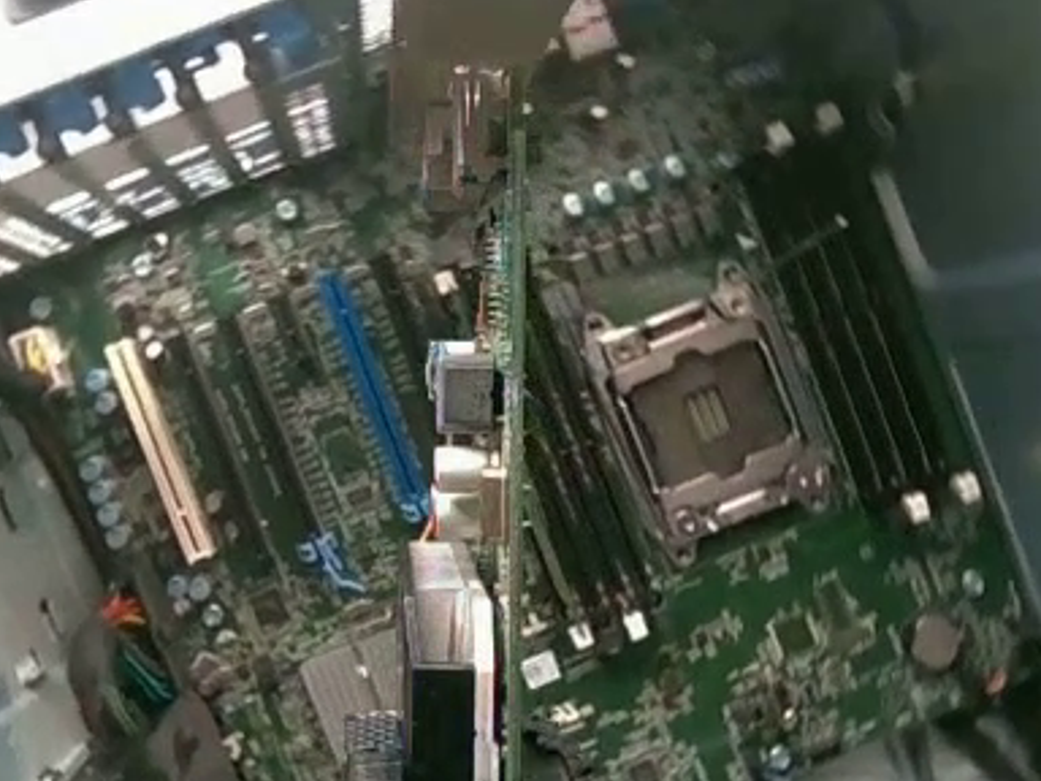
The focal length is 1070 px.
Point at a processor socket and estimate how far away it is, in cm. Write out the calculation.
Location: (698, 408)
Edges: (668, 309), (747, 520)
Size in the image = sqrt((747 - 668)**2 + (520 - 309)**2) = 225 px
Real size ~ 8.5 cm
Distance from the camera = focal length * real size / size in the image = 1070 * 8.5 / 225 = 40.4 cm
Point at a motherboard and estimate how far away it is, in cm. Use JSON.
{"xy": [771, 570], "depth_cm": 40.9}
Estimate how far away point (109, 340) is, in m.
0.404
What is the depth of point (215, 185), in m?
0.385
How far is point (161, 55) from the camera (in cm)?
28.3
